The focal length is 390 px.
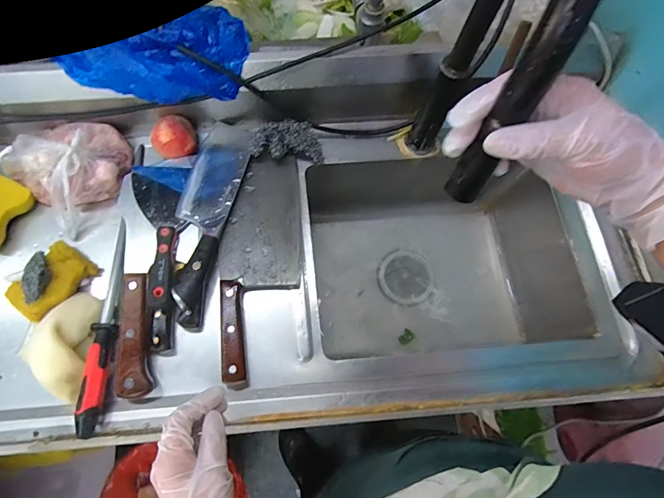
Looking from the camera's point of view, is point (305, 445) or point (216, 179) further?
point (305, 445)

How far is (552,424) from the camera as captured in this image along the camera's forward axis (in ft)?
2.82

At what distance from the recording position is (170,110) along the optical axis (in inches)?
23.70

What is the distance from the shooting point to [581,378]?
1.872ft

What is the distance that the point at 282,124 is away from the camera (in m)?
0.61

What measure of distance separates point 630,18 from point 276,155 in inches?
22.30

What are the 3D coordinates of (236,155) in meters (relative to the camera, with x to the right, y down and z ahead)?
(-0.152, -0.146, 0.603)

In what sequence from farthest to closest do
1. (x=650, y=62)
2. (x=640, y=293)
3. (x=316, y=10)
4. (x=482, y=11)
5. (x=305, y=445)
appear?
(x=305, y=445) → (x=316, y=10) → (x=650, y=62) → (x=482, y=11) → (x=640, y=293)

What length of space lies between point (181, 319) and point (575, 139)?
18.42 inches

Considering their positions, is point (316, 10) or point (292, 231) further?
point (316, 10)

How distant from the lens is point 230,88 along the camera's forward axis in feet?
1.79

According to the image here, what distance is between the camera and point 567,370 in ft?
1.89

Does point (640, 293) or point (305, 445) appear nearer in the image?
point (640, 293)

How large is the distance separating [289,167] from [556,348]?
0.47 m

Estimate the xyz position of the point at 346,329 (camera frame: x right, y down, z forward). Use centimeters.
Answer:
(2.5, 15.6, 76.2)

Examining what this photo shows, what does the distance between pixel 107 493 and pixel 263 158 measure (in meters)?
0.86

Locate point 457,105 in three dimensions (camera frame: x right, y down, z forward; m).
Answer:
(0.096, -0.111, 0.316)

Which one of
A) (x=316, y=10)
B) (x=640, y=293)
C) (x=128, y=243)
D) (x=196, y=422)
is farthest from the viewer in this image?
(x=316, y=10)

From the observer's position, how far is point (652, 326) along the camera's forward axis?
318 mm

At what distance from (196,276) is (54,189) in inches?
9.51

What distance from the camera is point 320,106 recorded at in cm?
67.5

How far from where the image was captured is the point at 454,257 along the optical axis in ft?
2.73

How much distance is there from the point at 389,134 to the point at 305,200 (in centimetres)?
19.0
